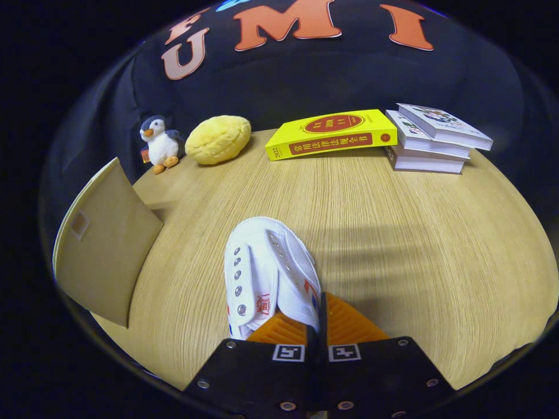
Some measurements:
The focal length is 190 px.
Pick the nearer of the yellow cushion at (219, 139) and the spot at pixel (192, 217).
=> The spot at pixel (192, 217)
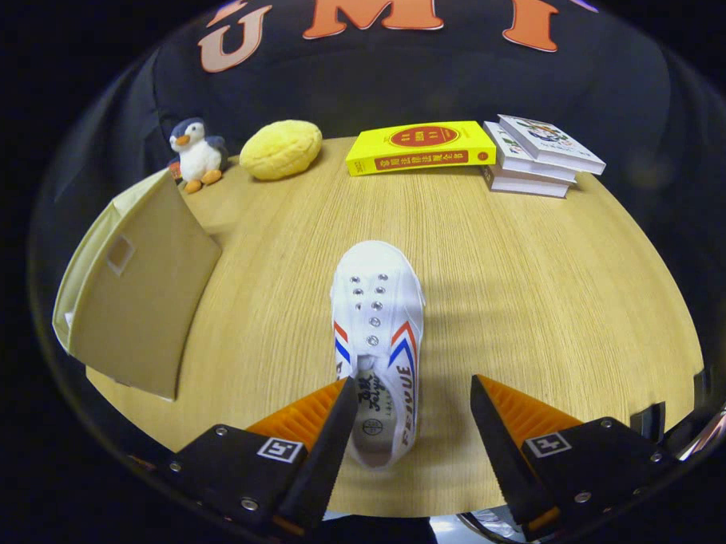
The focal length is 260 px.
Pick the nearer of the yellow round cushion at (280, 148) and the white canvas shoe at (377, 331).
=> The white canvas shoe
